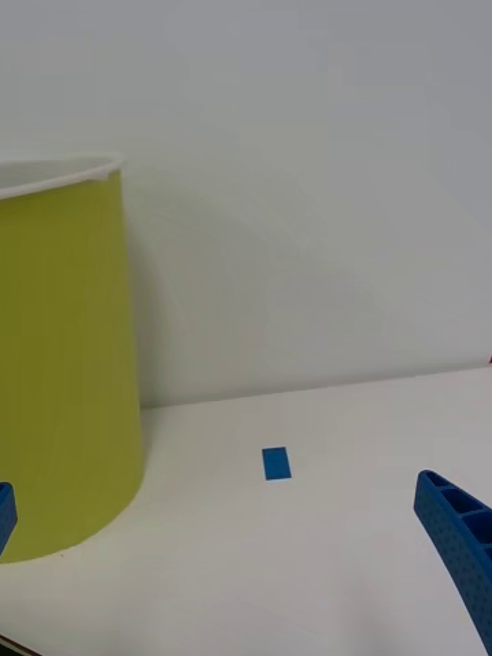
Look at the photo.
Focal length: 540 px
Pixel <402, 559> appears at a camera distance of 31.9 cm.
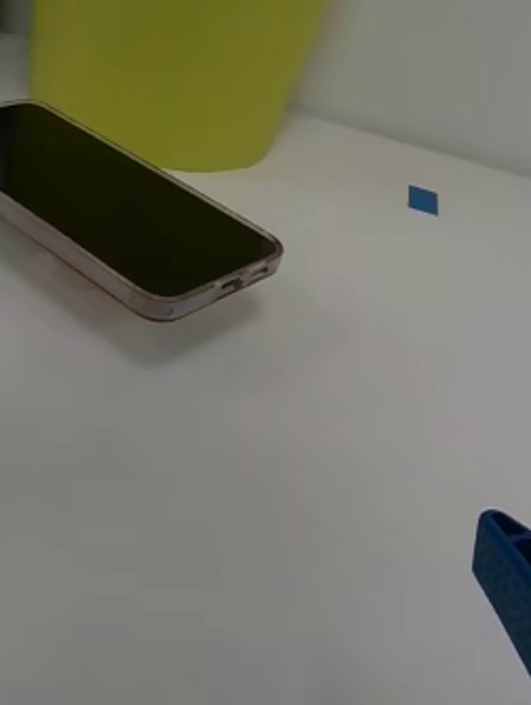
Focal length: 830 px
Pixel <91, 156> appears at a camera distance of 36.0 cm.
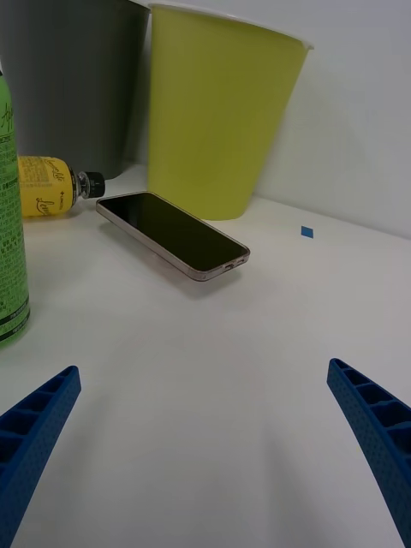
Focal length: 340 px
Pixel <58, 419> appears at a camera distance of 12.1 cm.
